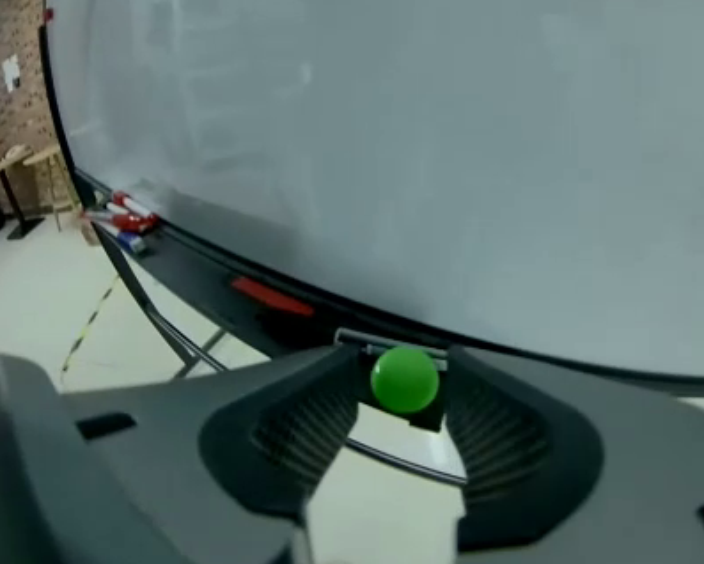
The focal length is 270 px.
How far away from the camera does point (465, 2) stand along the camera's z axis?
111 millimetres

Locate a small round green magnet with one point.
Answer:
(405, 380)

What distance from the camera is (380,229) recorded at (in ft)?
0.90

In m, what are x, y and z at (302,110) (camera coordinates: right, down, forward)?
(-0.057, -0.168, 0.236)

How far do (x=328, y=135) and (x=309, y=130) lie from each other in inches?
0.98

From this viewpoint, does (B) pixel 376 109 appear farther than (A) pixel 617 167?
Yes

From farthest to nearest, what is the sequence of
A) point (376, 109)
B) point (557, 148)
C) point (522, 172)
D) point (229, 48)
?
point (229, 48) → point (376, 109) → point (522, 172) → point (557, 148)

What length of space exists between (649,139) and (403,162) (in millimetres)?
206

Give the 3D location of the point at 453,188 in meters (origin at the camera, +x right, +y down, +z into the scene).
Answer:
(0.086, -0.078, 0.208)

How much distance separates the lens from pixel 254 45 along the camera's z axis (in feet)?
0.71

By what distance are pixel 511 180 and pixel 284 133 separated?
0.778 feet

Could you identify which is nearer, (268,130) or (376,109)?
(376,109)

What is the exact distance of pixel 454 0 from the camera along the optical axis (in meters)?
0.11

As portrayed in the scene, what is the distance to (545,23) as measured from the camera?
0.09 m

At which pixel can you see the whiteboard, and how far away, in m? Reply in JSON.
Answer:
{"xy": [515, 47], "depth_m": 0.115}

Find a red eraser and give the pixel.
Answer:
(268, 291)

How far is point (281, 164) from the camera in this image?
29.3 cm

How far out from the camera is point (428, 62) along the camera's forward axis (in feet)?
0.50

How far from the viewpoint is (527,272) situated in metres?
0.22

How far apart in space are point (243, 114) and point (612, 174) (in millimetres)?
384
